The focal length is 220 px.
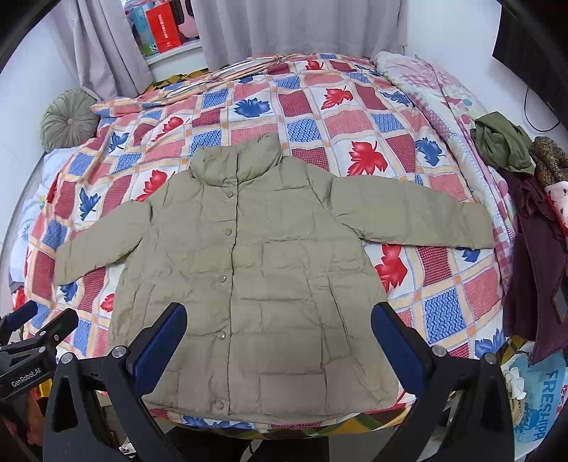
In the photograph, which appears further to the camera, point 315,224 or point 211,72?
point 211,72

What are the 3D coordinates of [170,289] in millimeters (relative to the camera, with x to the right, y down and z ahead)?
(-209, 90, 380)

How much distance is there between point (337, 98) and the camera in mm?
600

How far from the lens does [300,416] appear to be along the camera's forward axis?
0.251 metres

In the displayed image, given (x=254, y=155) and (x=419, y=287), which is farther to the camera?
(x=254, y=155)

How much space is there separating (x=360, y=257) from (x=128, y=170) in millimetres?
713

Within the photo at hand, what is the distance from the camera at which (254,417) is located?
0.839 feet

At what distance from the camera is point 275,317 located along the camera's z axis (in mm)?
348

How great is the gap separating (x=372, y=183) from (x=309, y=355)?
0.372 metres

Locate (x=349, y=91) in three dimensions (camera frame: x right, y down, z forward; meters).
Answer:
(0.248, -0.528, 0.597)

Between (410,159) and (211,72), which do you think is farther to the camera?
(211,72)

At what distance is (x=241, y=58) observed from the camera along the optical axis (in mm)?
747

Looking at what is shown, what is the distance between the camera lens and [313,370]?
0.965ft

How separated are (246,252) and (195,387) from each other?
267 millimetres

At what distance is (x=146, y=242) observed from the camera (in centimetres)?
44.0

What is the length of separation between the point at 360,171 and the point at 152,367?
1.769ft

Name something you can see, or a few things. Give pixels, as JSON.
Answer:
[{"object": "pink floral blanket", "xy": [426, 82]}, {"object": "red box", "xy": [163, 26]}, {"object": "white sill", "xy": [174, 53]}]

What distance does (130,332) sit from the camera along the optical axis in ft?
1.143
